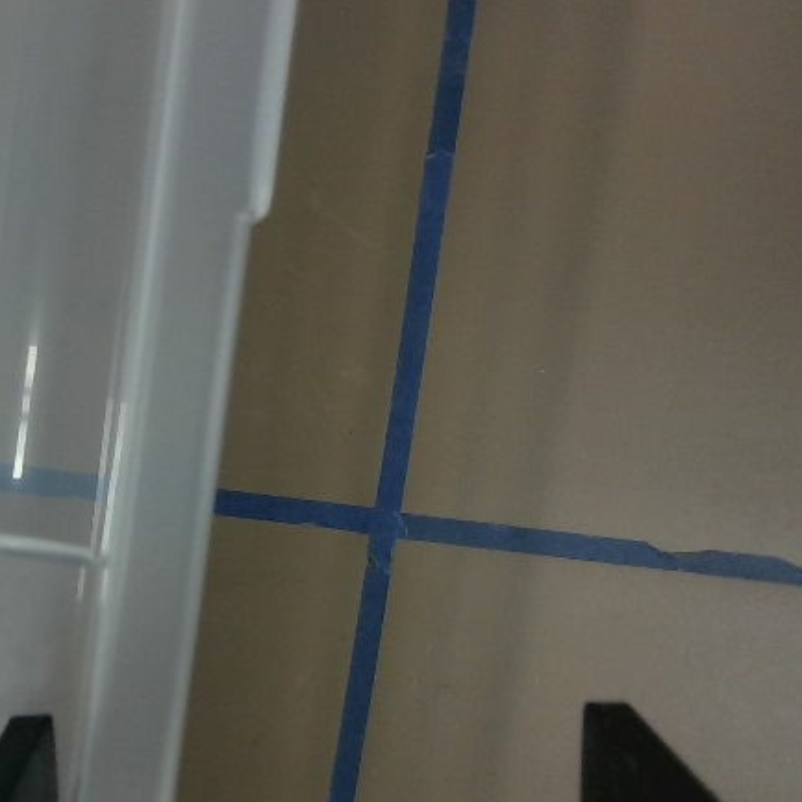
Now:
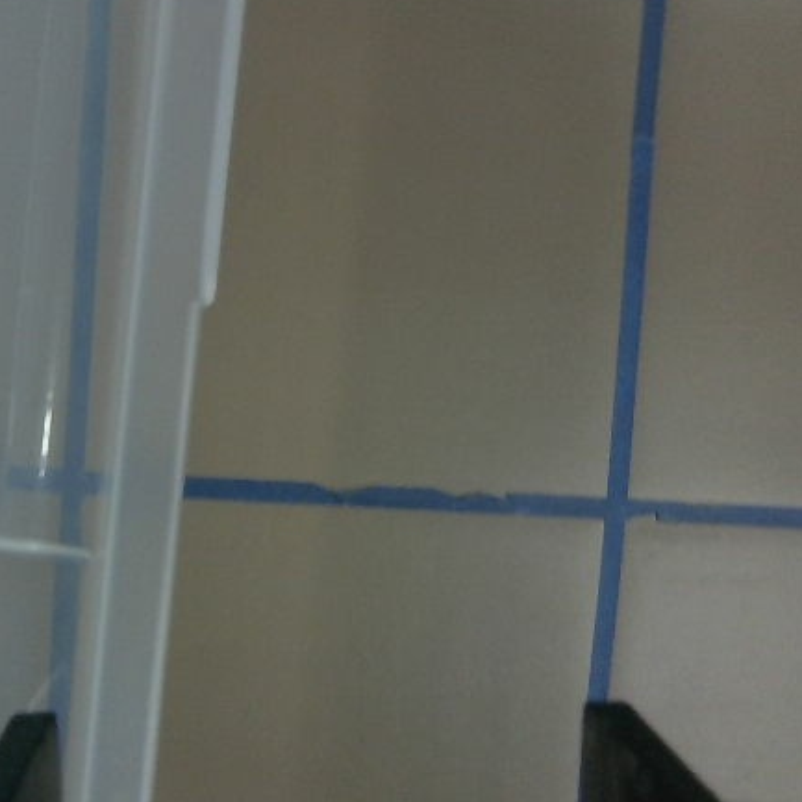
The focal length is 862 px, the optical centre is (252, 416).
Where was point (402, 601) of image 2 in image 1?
[729, 678]
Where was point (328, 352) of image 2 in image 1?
[680, 399]
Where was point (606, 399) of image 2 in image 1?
out of view
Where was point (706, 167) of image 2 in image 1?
out of view
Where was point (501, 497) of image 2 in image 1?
out of view
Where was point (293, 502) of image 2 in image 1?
[623, 563]
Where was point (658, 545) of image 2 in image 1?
out of view
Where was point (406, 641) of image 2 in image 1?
[727, 722]
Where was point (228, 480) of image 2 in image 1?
[555, 534]
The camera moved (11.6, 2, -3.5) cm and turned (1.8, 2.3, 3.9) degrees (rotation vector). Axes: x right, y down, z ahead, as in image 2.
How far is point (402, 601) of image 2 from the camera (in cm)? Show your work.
Match in image 1: (729, 678)
Lens distortion: small
Without the rotation = (729, 678) rotated by (-1.8, -2.3, -3.9) degrees = (706, 670)
Shift in x = 706 - 402 = 304 px
Pixels from centre = 706 - 252 = 454 px
Depth = (focal length · move right - pixels from centre · move ahead) / shift = (862 · 11.6 - 454 · (-3.5)) / 304 = (9999.2 - (-1589)) / 304 = 11588.2 / 304 = 38.1 cm
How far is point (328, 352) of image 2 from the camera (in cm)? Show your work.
Match in image 1: (680, 399)
Lens distortion: small
Without the rotation = (680, 399) rotated by (-1.8, -2.3, -3.9) degrees = (636, 399)
Shift in x = 636 - 328 = 308 px
Pixels from centre = 636 - 252 = 384 px
Depth = (focal length · move right - pixels from centre · move ahead) / shift = (862 · 11.6 - 384 · (-3.5)) / 308 = (9999.2 - (-1344)) / 308 = 11343.2 / 308 = 36.8 cm
